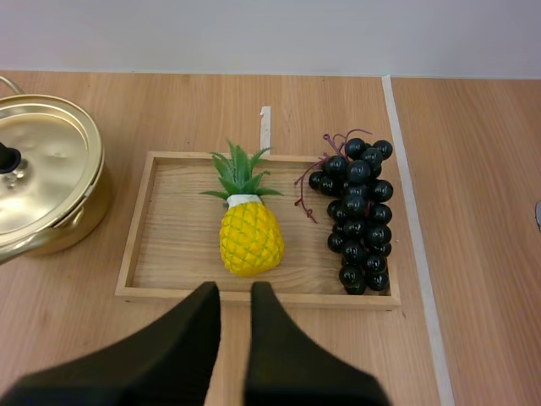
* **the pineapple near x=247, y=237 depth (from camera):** 10.9 inches
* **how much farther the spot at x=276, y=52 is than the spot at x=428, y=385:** 5.3 inches
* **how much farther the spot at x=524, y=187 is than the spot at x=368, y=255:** 3.2 inches
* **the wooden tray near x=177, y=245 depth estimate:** 13.1 inches
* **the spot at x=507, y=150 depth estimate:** 15.6 inches
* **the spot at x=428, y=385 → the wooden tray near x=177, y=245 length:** 10.5 inches
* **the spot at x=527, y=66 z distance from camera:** 16.9 inches
